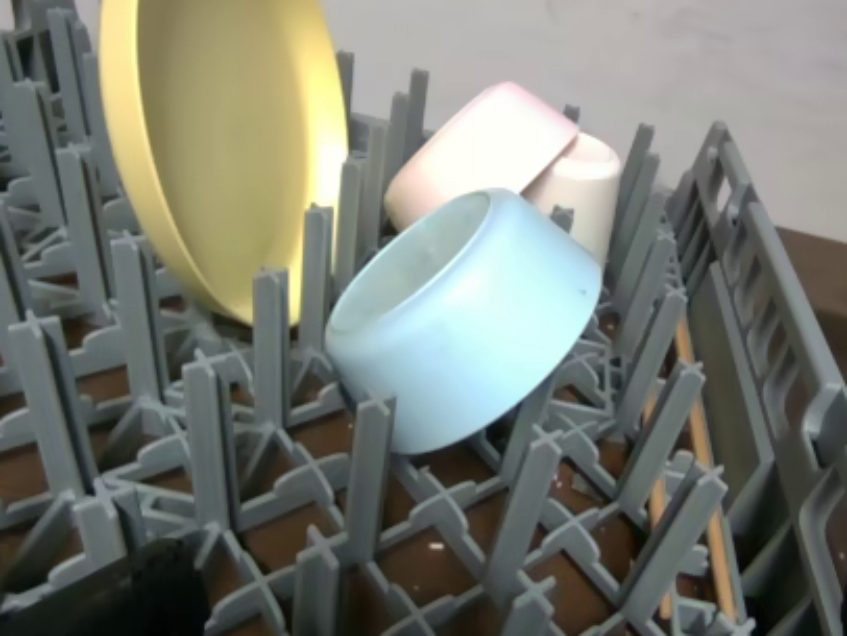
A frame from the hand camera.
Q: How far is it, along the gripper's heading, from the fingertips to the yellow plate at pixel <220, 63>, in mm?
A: 247
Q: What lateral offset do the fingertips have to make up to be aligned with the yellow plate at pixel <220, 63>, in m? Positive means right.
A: -0.129
